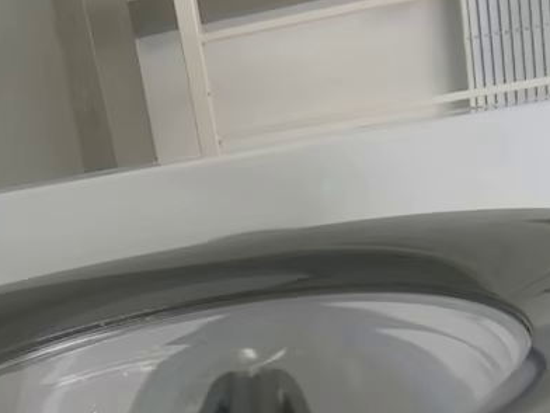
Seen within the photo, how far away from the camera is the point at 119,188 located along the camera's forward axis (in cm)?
52.9

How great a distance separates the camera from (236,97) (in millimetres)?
1297

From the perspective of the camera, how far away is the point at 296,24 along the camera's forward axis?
1.272 meters

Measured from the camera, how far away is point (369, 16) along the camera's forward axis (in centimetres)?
126.4

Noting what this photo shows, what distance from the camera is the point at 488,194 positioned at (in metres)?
0.504

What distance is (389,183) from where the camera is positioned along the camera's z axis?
1.691 ft

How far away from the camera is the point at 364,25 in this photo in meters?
1.265

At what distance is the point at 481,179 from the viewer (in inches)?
19.92

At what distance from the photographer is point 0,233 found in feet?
1.767

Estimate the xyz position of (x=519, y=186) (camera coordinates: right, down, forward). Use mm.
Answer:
(174, -12, 500)
